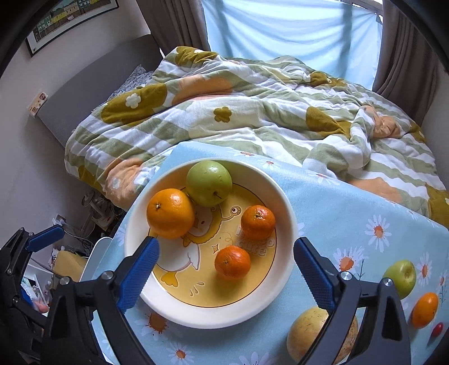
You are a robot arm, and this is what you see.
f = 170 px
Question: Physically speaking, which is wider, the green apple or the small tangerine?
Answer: the green apple

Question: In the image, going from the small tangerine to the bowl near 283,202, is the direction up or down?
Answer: up

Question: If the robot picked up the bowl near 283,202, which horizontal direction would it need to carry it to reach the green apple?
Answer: left

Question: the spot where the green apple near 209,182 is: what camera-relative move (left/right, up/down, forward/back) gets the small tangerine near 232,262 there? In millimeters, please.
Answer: left by 24 millimetres; up by 76 millimetres; forward by 35 millimetres

